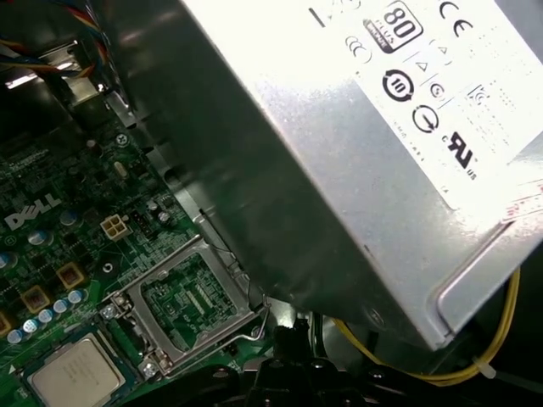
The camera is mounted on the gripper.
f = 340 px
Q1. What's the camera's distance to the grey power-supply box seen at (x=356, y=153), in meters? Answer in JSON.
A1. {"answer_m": 0.060}

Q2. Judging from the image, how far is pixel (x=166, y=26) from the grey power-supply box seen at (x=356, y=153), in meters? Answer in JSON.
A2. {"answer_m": 0.048}

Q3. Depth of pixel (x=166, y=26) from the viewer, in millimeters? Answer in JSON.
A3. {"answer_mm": 71}

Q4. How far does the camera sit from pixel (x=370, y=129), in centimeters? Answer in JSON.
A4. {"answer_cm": 6.1}

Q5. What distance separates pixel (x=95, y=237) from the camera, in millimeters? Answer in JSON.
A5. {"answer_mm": 176}

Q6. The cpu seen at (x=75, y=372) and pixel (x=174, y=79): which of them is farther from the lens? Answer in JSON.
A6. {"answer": "cpu seen at (x=75, y=372)"}

